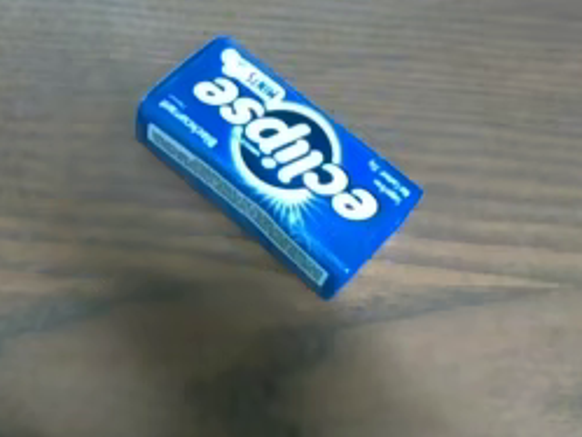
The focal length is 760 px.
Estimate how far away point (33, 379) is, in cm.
20.6
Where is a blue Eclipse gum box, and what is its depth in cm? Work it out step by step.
Location: (269, 157)
Endpoints: (172, 73), (377, 247)
Size in the image = √((377 - 172)² + (247 - 73)²) = 269 px
Physical size ≈ 7.6 cm
Distance = focal length · physical size / size in the image = 760 · 7.6 / 269 = 21.5 cm
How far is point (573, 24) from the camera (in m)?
0.265
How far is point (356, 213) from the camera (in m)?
0.206
